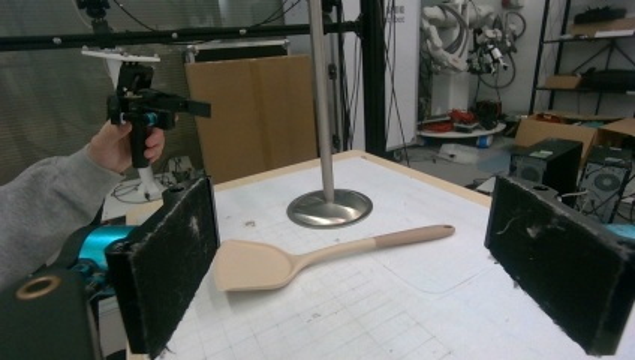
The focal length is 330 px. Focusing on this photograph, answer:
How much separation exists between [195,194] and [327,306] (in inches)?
11.63

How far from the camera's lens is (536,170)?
1487mm

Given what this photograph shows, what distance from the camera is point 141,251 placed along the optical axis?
64mm

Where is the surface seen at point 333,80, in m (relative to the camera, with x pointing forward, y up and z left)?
(2.076, 0.632, -0.102)

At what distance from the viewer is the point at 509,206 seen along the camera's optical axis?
84mm

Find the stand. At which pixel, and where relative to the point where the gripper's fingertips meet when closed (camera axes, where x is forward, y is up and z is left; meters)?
(330, 206), offset (0.437, -0.038, -0.013)

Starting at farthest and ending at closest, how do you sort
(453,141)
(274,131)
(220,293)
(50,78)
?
1. (453,141)
2. (50,78)
3. (274,131)
4. (220,293)

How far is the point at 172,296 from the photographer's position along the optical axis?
0.241ft

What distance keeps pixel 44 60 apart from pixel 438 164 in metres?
2.97

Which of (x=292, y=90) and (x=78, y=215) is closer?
(x=78, y=215)

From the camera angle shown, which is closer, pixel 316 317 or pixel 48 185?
pixel 316 317

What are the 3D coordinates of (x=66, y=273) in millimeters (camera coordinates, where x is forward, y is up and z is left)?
(60, -18, 47)

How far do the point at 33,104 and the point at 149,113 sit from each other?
8.270 ft

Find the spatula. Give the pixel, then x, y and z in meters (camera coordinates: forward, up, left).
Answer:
(315,258), at (0.420, -0.102, 0.002)

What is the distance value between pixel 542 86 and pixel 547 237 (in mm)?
3541

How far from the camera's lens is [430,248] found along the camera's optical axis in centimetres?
42.9

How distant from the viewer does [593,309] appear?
6.0cm

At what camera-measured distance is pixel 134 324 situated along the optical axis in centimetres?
6.3

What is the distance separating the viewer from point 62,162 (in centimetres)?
43.6
